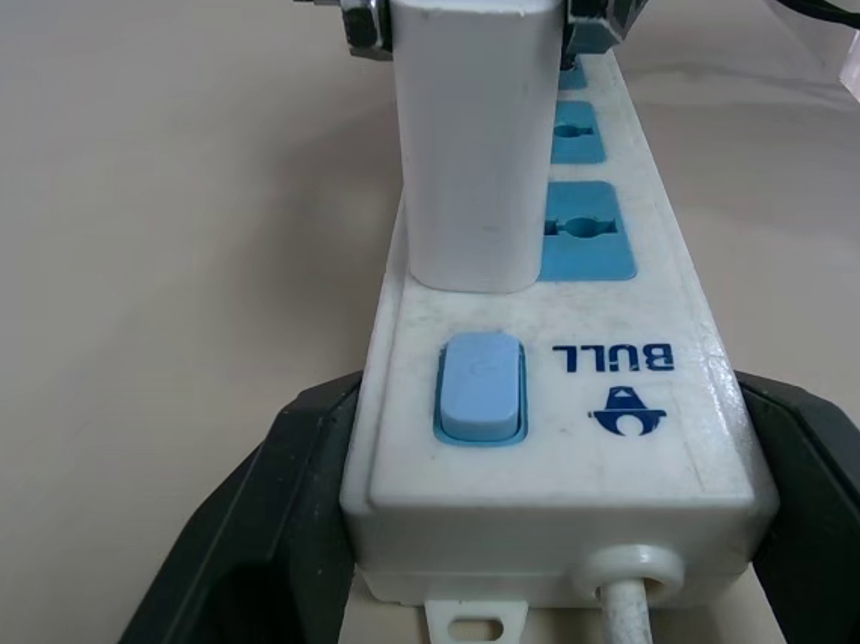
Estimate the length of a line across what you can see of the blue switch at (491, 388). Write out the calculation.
True size ~ 1.1 cm
Opposite edges: (439, 388), (521, 388)
Size in pixels = 521 - 439 = 82 px
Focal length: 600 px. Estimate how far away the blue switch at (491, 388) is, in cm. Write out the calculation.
Distance = focal length * true size / size in pixels = 600 * 1.1 / 82 = 8.0 cm
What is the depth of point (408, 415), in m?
0.08
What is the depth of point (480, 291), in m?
0.10
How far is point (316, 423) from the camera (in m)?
0.08
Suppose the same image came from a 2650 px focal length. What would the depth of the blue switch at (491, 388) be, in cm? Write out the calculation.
Distance = focal length * true size / size in pixels = 2650 * 1.1 / 82 = 35.5 cm
